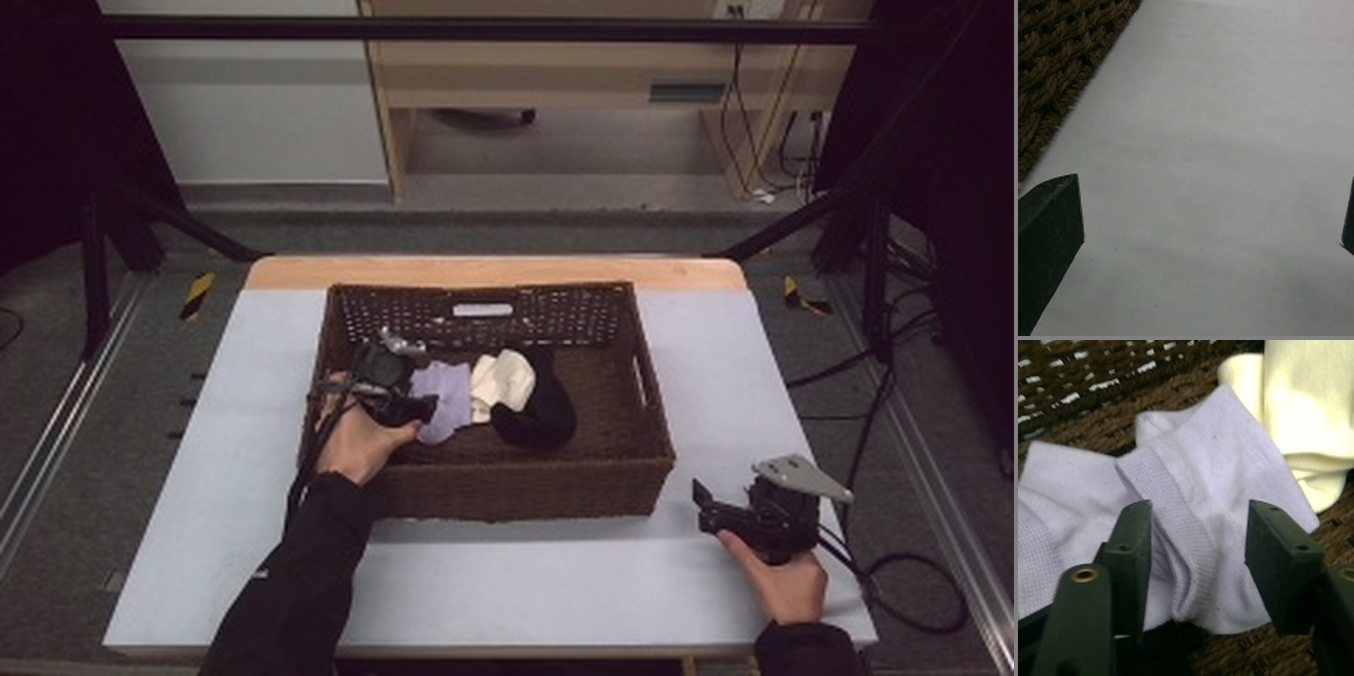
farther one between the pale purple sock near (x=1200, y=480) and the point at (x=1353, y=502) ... point at (x=1353, y=502)
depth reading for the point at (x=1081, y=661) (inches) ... 1.8
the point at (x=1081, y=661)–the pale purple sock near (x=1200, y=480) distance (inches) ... 3.6
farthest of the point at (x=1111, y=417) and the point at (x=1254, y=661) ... point at (x=1111, y=417)
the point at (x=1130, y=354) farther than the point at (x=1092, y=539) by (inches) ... 2.1
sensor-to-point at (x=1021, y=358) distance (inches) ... 5.5
